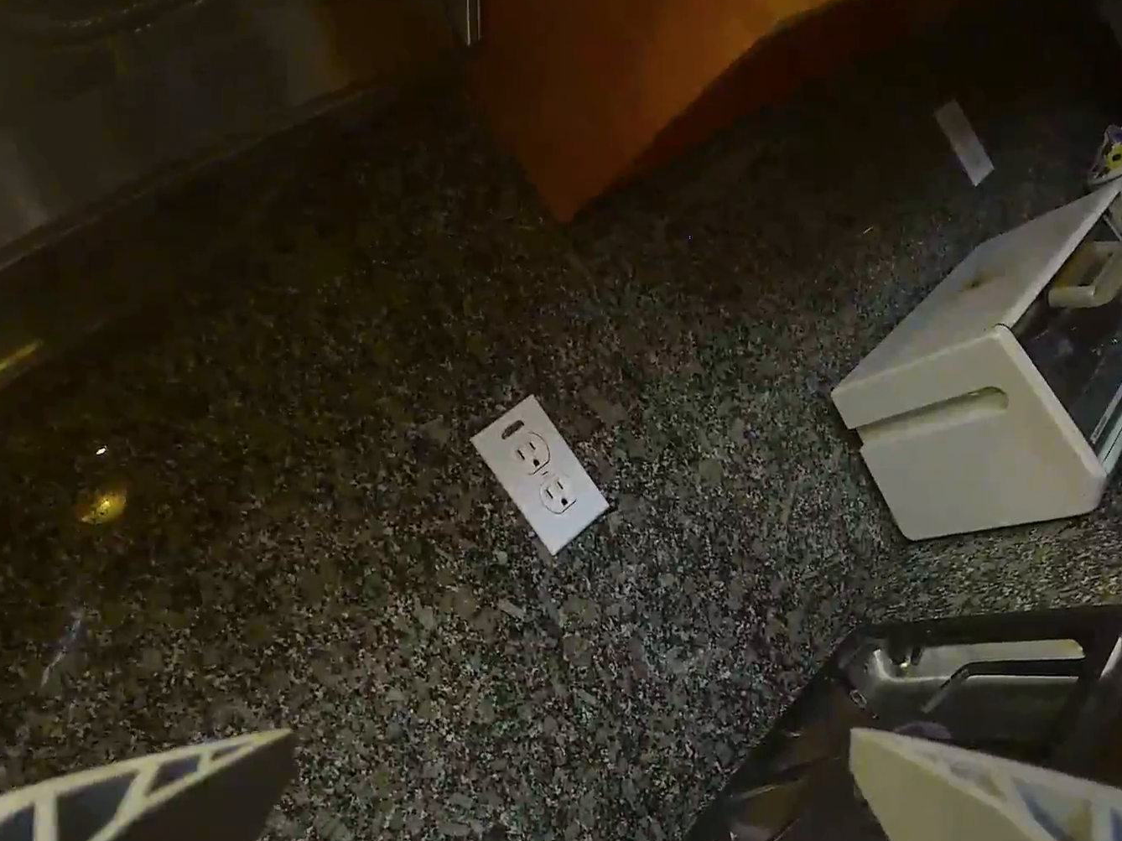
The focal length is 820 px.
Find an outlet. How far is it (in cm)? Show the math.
Pixel: (522, 447)
Edge pixels: (501, 416), (581, 530)
Span in the image = sqrt((581 - 501)**2 + (530 - 416)**2) = 139 px
Physical span ~ 11.2 cm
Depth = focal length * physical span / span in the image = 820 * 11.2 / 139 = 66.1 cm
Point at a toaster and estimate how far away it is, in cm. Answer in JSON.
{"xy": [991, 412], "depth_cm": 68.1}
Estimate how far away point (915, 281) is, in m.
0.922
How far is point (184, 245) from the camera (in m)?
0.538
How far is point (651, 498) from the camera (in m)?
0.701
